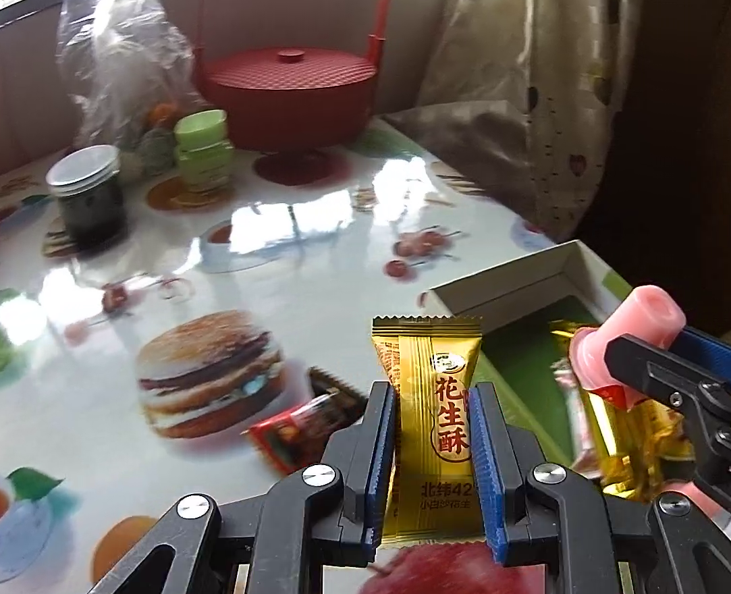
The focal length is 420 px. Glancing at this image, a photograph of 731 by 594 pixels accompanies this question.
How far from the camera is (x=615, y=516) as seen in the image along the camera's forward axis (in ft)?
0.206

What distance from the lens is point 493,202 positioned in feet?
1.259

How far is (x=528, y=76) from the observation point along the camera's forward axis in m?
0.558

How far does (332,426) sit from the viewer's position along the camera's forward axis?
0.653ft

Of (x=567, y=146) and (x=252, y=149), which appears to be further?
(x=567, y=146)

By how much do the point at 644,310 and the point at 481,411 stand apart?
84 millimetres

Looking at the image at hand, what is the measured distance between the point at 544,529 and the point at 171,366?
0.225m

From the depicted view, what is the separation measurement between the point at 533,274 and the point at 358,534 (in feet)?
0.865

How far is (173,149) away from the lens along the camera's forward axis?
0.384 metres

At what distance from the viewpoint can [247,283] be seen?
284 mm

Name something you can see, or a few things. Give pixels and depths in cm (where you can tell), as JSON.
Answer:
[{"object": "gold peanut-candy packet", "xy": [431, 411], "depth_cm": 11.7}, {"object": "clear plastic bag", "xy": [115, 46]}, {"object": "tall handle", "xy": [383, 5], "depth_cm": 42.3}, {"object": "curtain", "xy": [566, 38], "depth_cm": 52.5}, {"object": "red-and-brown wrapped snack", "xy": [303, 424], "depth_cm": 19.5}, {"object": "metal lid", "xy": [84, 165], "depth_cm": 28.1}]

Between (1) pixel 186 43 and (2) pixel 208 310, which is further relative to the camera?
(1) pixel 186 43

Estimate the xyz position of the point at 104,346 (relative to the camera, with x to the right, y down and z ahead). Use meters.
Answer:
(-0.173, 0.032, 0.233)

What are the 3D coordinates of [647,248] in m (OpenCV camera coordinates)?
(0.658, -0.114, 0.809)

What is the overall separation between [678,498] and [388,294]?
0.778 feet

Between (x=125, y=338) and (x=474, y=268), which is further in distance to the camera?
(x=474, y=268)

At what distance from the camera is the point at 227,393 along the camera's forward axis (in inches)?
8.79

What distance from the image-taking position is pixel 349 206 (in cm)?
35.7
